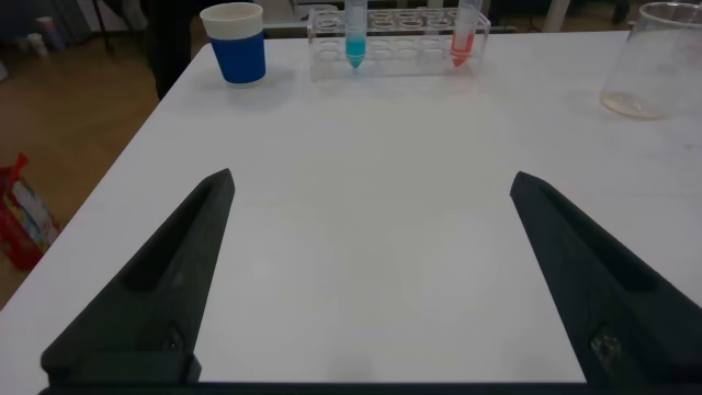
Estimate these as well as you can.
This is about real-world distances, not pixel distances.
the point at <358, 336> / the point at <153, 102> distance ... 2115 millimeters.
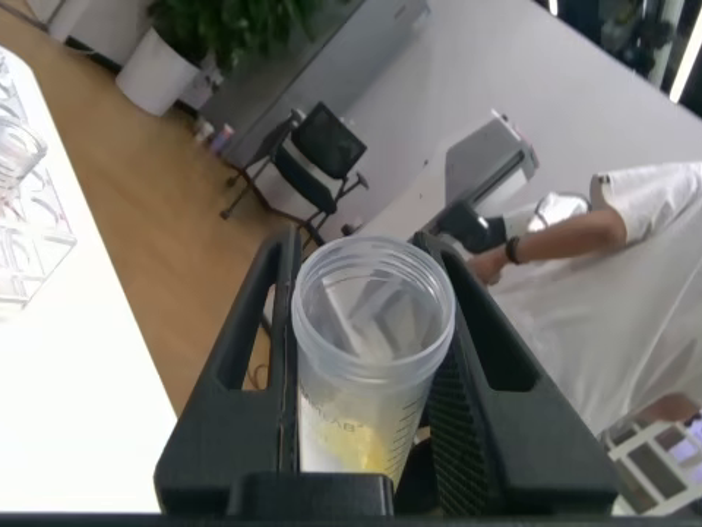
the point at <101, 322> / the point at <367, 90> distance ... 3490 millimeters.
